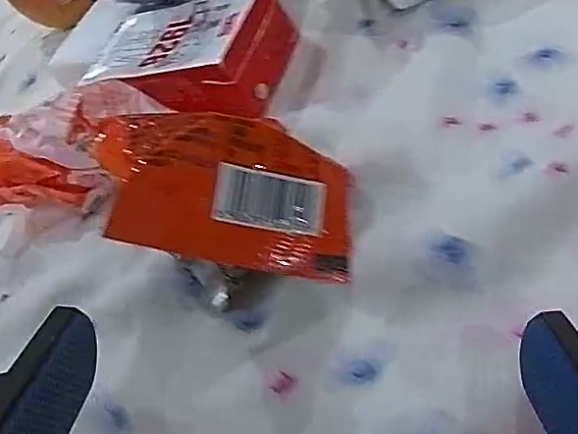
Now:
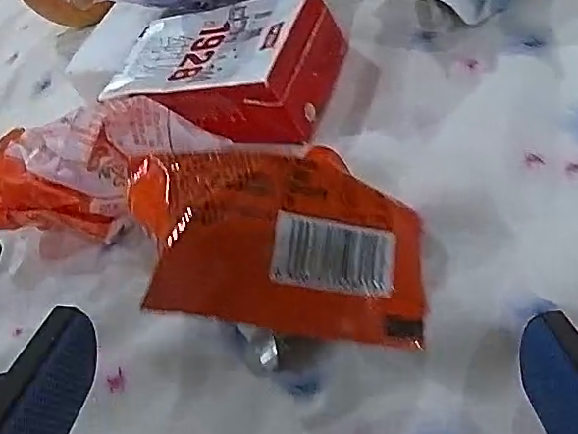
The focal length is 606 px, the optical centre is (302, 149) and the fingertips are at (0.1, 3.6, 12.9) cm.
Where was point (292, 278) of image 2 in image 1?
[232, 217]
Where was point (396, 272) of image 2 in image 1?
[325, 216]
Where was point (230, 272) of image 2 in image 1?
[177, 210]
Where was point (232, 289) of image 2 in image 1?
[179, 225]
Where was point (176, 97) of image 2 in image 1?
[144, 80]
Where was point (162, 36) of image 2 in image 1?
[135, 30]
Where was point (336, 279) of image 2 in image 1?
[270, 219]
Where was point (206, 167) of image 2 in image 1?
[161, 124]
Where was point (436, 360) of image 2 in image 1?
[360, 293]
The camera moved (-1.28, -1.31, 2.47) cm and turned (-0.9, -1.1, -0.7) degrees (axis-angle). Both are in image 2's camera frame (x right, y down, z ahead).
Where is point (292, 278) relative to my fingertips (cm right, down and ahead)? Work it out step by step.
Same point in image 1: (232, 217)
Lens distortion: small
Corrected for the turn = (232, 217) rotated by (0.9, 1.1, 0.7) degrees = (243, 206)
Shift in y = 206 − 278 = -72 px
Pixels from centre = 206 − 149 = 57 px
Depth = (focal length × move down − pixels from centre × move ahead) ÷ shift = (606 × (-1.31) − 57 × 2.47) ÷ (-72) = (-793.86 − 140.79) ÷ (-72) = -934.65 ÷ (-72) = 13.0 cm
Right of the camera = (x − centre x) × depth ÷ focal length = (292 − 302) × 13.0 ÷ 606 = -0.2 cm
Down from the camera = (y − centre y) × depth ÷ focal length = (278 − 149) × 13.0 ÷ 606 = 2.8 cm
Offset = (right, down, depth) − fingertips = (-0.2, 2.8, 13.0) − (0.1, 3.6, 12.9) = (-0.3, -0.8, 0.1) cm
Between the fingers? yes
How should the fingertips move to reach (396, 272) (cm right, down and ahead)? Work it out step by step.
Same point in image 1: (325, 216)
Lens distortion: small
Corrected for the turn = (325, 216) rotated by (0.9, 1.1, 0.7) degrees = (336, 207)
Shift in y = 207 − 272 = -65 px
Pixels from centre = 207 − 149 = 58 px
Depth = (focal length × move down − pixels from centre × move ahead) ÷ shift = (606 × (-1.31) − 58 × 2.47) ÷ (-65) = (-793.86 − 143.26) ÷ (-65) = -937.12 ÷ (-65) = 14.4 cm
Right of the camera = (x − centre x) × depth ÷ focal length = (396 − 302) × 14.4 ÷ 606 = 2.2 cm
Down from the camera = (y − centre y) × depth ÷ focal length = (272 − 149) × 14.4 ÷ 606 = 2.9 cm
Offset = (right, down, depth) − fingertips = (2.2, 2.9, 14.4) − (0.1, 3.6, 12.9) = (2.1, -0.7, 1.5) cm
Between the fingers? no
